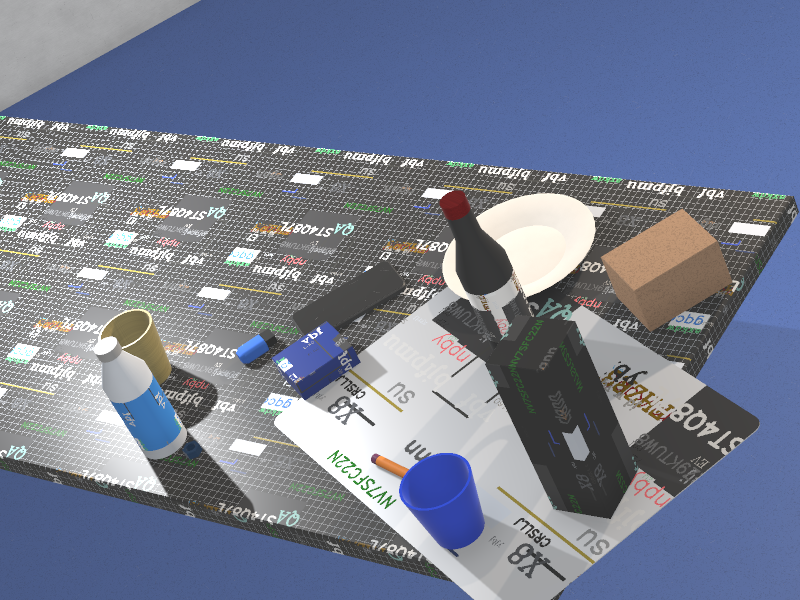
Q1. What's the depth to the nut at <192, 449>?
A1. 8.4ft

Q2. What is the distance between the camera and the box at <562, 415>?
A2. 7.0ft

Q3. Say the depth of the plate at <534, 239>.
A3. 8.6ft

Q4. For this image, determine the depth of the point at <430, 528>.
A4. 7.4ft

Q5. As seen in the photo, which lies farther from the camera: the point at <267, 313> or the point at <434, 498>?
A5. the point at <267, 313>

